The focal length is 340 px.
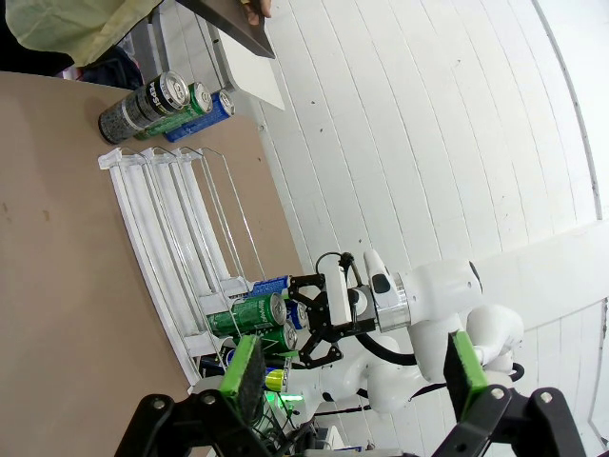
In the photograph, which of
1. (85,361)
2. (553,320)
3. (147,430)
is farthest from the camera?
(553,320)

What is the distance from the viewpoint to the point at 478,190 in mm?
1809

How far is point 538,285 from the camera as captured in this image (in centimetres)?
182.1

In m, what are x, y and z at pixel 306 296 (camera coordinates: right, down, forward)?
(-0.006, 0.079, 0.532)

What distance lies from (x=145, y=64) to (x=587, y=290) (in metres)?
3.238

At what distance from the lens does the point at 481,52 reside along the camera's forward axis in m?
1.586

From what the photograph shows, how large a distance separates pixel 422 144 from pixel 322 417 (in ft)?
6.152

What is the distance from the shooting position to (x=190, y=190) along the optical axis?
618 millimetres

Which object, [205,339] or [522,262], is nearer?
[205,339]

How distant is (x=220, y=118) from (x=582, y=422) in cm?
335.2

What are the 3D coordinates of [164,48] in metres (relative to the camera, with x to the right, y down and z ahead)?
(-0.989, -1.332, 1.911)

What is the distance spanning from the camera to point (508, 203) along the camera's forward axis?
70.31 inches

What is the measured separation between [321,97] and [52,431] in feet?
6.394

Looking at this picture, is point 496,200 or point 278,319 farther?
point 496,200

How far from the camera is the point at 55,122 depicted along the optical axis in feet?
1.114

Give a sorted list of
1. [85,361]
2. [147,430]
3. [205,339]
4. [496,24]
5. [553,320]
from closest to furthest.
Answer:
[147,430]
[85,361]
[205,339]
[496,24]
[553,320]

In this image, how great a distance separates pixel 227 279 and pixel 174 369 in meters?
0.214

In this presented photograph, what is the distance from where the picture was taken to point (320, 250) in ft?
6.889

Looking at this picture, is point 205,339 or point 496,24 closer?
point 205,339

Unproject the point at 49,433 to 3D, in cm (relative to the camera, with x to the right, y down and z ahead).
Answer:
(-27.0, 19.4, 24.1)

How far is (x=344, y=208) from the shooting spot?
2002 millimetres

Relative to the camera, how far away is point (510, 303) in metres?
1.881

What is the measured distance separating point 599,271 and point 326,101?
2.065m
